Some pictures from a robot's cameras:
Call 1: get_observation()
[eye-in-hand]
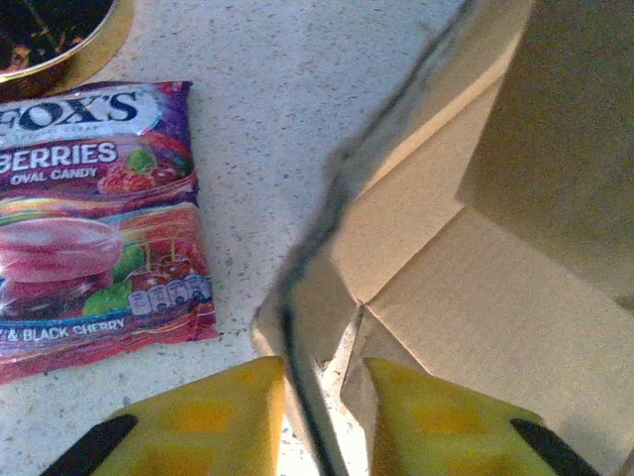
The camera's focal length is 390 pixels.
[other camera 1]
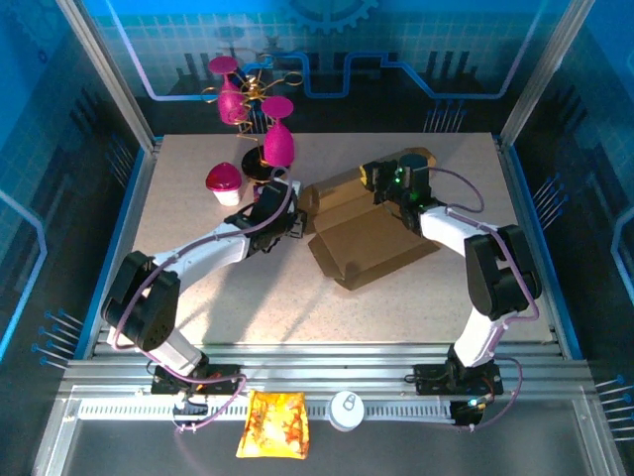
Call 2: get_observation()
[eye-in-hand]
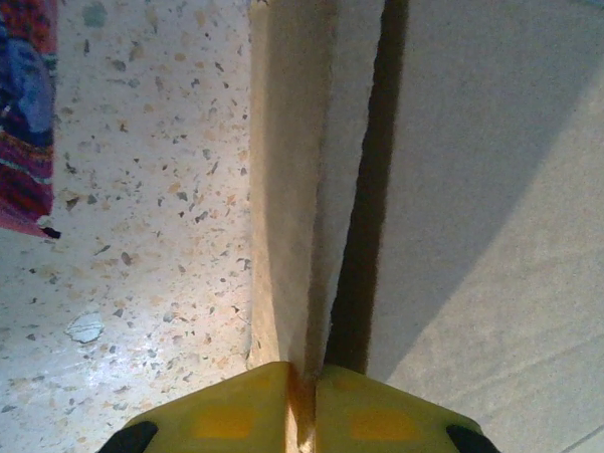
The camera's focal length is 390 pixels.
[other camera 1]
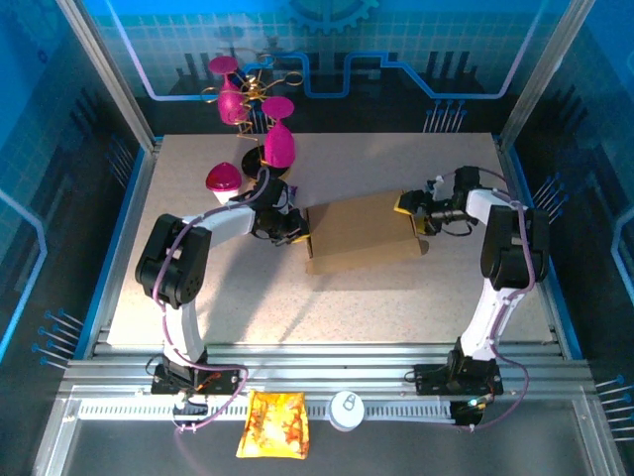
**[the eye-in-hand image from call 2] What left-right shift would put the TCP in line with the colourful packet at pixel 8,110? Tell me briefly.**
Close to 4.1 cm left.

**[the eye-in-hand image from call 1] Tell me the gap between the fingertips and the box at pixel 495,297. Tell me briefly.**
17.4 cm away.

